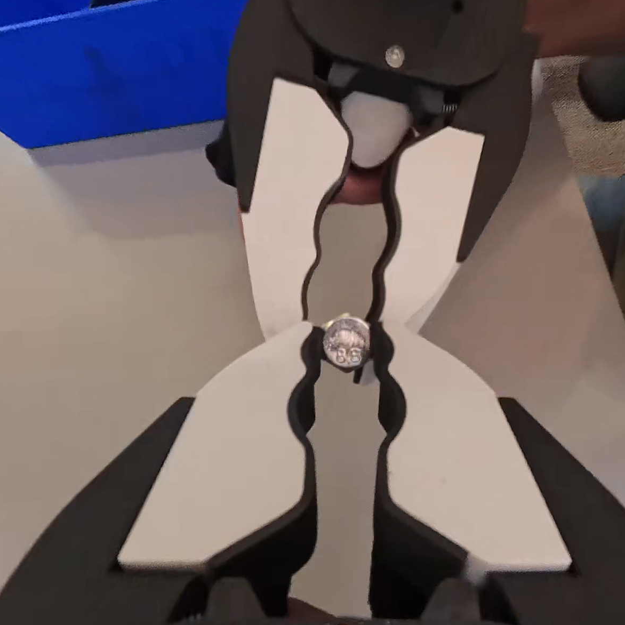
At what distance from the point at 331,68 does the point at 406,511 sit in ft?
0.426

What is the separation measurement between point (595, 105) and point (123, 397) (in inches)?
17.52

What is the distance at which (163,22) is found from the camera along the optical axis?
1.017 feet

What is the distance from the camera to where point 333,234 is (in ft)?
1.045

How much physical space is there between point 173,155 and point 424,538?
15.41 inches

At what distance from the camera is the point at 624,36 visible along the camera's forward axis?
0.905 feet

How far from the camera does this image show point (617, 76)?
34.8 cm

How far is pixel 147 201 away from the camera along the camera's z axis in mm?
377

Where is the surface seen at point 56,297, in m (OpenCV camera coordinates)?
(-0.198, -0.008, 0.358)

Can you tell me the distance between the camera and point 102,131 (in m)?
0.415

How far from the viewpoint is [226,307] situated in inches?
12.40

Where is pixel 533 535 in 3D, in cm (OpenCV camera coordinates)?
(3.4, 3.5, 6.0)

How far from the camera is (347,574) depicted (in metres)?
0.222

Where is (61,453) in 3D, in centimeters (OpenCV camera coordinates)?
(-16.9, 9.8, 29.9)

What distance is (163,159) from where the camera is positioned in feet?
1.293
